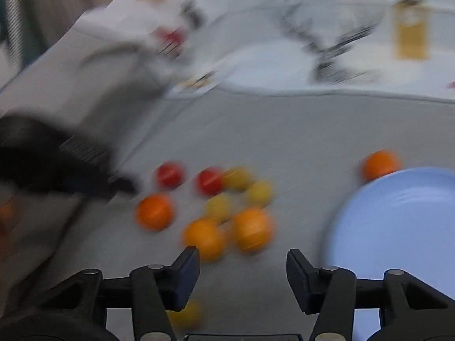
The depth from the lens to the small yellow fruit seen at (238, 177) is 12 inches.
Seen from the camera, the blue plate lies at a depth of 9 inches.
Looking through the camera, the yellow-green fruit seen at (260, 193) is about 11 inches away.
